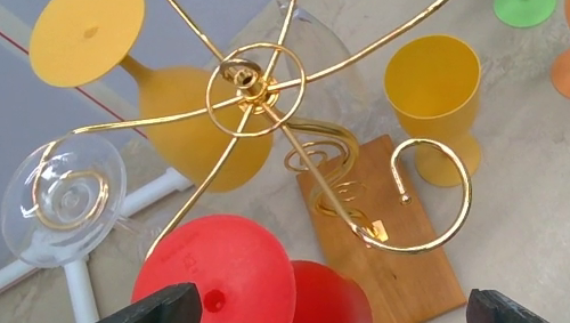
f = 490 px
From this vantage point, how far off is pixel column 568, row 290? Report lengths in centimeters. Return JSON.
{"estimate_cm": 44.2}
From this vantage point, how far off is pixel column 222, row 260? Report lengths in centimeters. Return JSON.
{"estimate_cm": 21.2}
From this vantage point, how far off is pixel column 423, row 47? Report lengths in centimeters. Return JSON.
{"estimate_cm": 43.4}
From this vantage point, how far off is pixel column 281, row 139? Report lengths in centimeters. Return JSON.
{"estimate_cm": 63.8}
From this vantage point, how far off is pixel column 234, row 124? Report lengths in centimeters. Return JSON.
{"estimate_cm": 27.5}
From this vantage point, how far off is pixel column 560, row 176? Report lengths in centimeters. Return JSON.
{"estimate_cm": 49.0}
